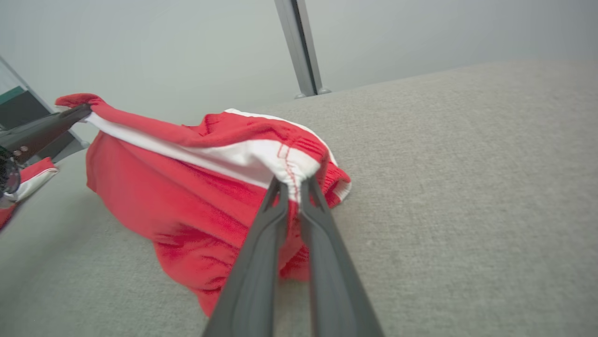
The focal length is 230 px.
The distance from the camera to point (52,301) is 0.186 m.
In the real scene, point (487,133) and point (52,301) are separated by 0.404 m, point to point.
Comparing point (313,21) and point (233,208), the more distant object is point (313,21).
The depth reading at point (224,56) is 0.599 m.
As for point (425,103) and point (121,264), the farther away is point (425,103).
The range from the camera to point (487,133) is 0.191 m.
